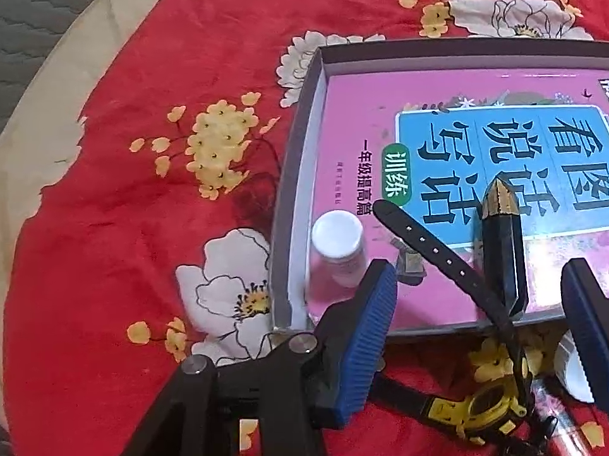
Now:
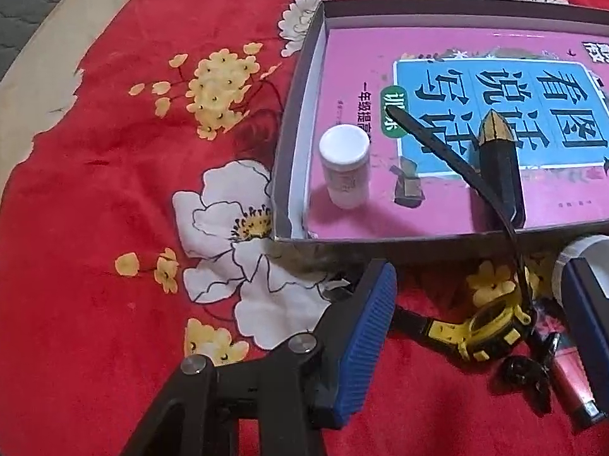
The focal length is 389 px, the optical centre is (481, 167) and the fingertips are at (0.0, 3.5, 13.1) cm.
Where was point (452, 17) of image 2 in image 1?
[459, 59]
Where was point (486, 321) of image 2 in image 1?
[484, 409]
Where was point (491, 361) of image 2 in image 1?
[488, 445]
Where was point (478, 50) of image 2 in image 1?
[486, 96]
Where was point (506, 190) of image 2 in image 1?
[507, 273]
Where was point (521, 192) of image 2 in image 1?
[524, 271]
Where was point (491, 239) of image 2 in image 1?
[490, 330]
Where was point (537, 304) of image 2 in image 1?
[538, 384]
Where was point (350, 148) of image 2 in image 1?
[343, 240]
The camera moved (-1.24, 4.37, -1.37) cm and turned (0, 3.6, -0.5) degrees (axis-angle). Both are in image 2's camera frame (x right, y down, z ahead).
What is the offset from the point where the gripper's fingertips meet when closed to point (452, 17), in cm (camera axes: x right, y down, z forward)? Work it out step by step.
In image 1: (459, 59)
Lens distortion: too large to triangulate
Depth by eye ≈ 33.2 cm
Right of the camera ≈ -2.6 cm
Down from the camera ≈ -13.5 cm
Offset = (right, down, depth) - fingertips = (-2.6, -13.5, 33.2) - (0.0, 3.5, 13.1) = (-2.6, -17.0, 20.1) cm
Would closing now pinch that exact spot? no
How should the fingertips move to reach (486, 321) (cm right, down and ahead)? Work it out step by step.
In image 1: (484, 409)
Lens distortion: too large to triangulate
Depth by eye ≈ 18.0 cm
Right of the camera ≈ 0.3 cm
Down from the camera ≈ 7.6 cm
Offset = (right, down, depth) - fingertips = (0.3, 7.6, 18.0) - (0.0, 3.5, 13.1) = (0.3, 4.1, 4.9) cm
Would closing now pinch that exact spot? no
